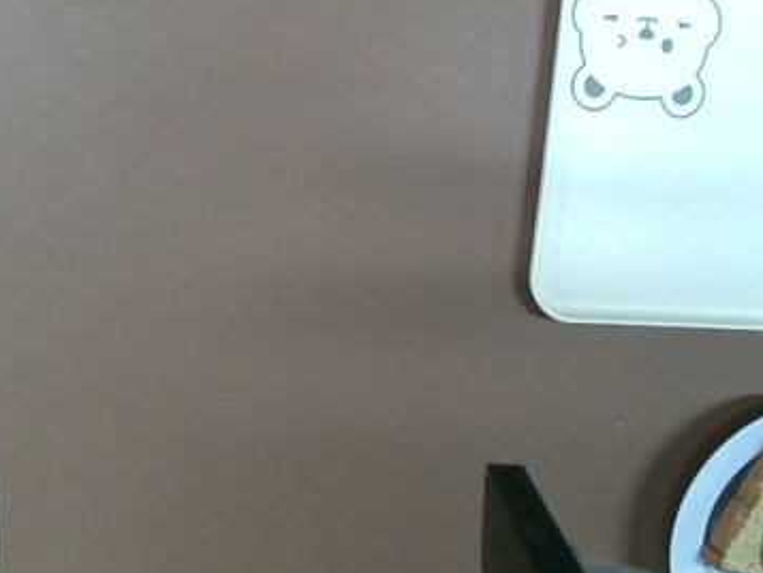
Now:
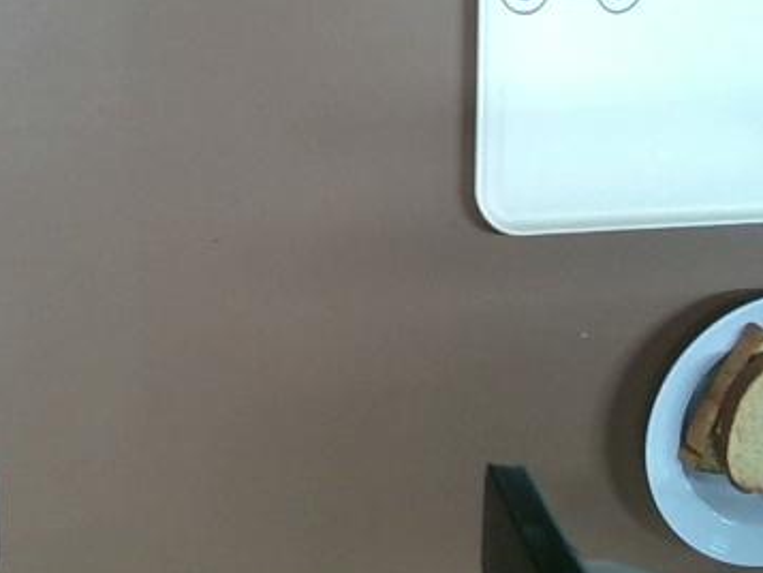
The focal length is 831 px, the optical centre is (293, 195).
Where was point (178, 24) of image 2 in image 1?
[264, 86]
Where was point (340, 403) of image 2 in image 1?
[377, 471]
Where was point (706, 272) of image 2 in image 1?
[739, 374]
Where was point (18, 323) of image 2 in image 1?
[71, 363]
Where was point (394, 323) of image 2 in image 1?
[437, 397]
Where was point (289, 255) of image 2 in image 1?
[344, 320]
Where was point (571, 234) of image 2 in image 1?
[616, 325]
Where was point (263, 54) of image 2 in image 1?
[342, 123]
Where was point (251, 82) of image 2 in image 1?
[327, 148]
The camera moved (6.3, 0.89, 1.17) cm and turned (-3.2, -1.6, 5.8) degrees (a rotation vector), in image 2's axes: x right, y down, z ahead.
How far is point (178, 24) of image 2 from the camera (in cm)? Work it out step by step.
Match in image 1: (264, 86)
Lens distortion: small
Corrected for the turn = (264, 86) rotated by (3.2, 1.6, -5.8) degrees = (274, 41)
Disparity in x = 274 - 178 = 96 px
Pixels from centre = 274 - 293 = -19 px
Depth = (focal length * move right - pixels from centre * move ahead) / disparity = (831 * 6.3 - (-19) * 1.17) / 96 = (5235.3 - (-22.23)) / 96 = 5257.53 / 96 = 54.8 cm
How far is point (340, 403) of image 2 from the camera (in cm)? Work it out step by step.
Match in image 1: (377, 471)
Lens distortion: small
Corrected for the turn = (377, 471) rotated by (3.2, 1.6, -5.8) degrees = (424, 410)
Disparity in x = 424 - 340 = 84 px
Pixels from centre = 424 - 293 = 131 px
Depth = (focal length * move right - pixels from centre * move ahead) / disparity = (831 * 6.3 - 131 * 1.17) / 84 = (5235.3 - 153.27) / 84 = 5082.03 / 84 = 60.5 cm
